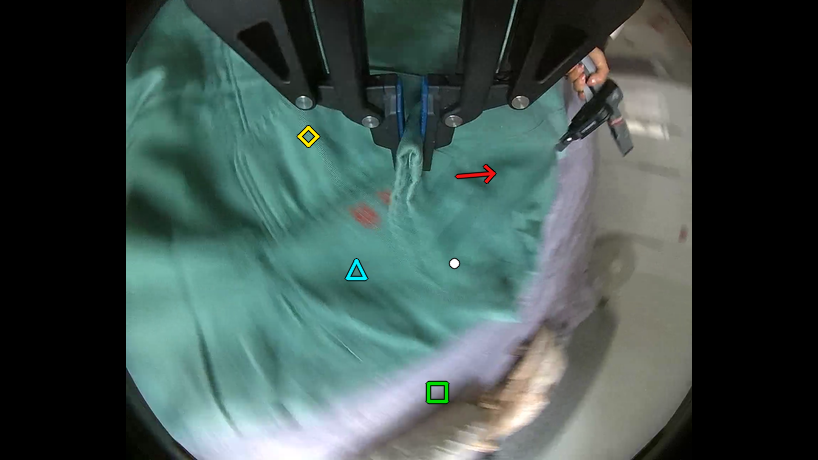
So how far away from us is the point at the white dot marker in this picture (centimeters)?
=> 14.6
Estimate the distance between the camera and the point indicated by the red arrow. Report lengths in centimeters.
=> 15.8
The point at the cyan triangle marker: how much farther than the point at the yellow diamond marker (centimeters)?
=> 2.7
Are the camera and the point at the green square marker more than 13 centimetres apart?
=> Yes.
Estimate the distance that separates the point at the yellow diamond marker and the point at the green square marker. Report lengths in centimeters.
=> 32.4
